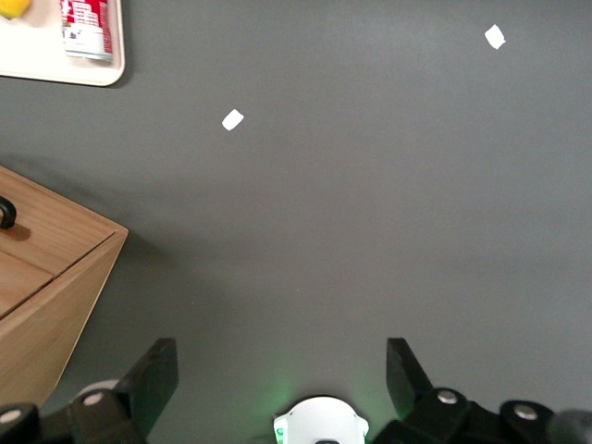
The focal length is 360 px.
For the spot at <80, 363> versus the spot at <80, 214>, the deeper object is the spot at <80, 363>.
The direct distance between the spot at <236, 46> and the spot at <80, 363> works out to 60.1 centimetres.
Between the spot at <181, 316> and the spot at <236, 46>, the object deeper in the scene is the spot at <181, 316>.
